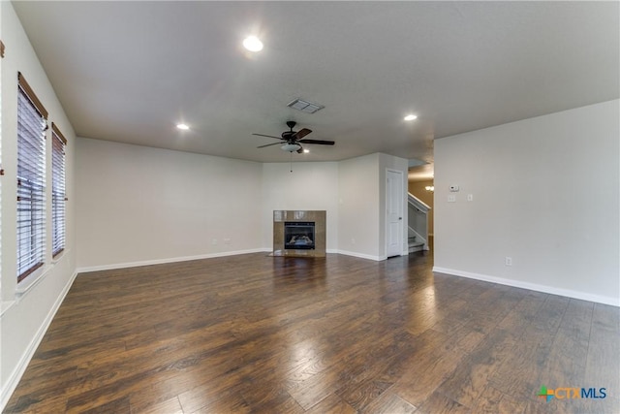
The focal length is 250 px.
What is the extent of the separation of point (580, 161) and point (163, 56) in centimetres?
496

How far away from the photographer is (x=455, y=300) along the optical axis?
10.3ft

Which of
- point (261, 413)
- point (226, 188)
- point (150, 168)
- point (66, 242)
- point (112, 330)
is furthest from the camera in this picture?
point (226, 188)

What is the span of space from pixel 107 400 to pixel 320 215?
5325mm

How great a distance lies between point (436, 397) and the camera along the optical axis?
5.05ft

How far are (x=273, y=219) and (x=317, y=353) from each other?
189 inches

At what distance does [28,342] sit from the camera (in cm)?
193

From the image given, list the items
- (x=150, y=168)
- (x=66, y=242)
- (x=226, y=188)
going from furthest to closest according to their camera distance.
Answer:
(x=226, y=188) > (x=150, y=168) > (x=66, y=242)

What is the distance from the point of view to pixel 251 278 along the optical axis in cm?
414

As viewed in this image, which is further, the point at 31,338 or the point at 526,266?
the point at 526,266

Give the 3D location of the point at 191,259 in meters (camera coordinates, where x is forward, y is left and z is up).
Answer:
(5.64, 2.72, -1.20)

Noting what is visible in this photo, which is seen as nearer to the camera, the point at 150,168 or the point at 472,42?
the point at 472,42

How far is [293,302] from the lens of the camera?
122 inches

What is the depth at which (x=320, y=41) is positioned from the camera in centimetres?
193

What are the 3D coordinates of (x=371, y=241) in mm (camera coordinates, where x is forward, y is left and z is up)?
(5805, -1449, -821)

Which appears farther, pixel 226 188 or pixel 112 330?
pixel 226 188

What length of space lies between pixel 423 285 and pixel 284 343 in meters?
2.55

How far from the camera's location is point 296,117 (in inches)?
139

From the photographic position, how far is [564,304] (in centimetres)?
300

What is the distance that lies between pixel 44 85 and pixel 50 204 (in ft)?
3.91

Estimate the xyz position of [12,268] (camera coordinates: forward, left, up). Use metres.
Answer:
(1.67, 2.02, -0.41)

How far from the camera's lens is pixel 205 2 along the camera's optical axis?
62.1 inches

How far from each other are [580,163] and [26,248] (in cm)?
604
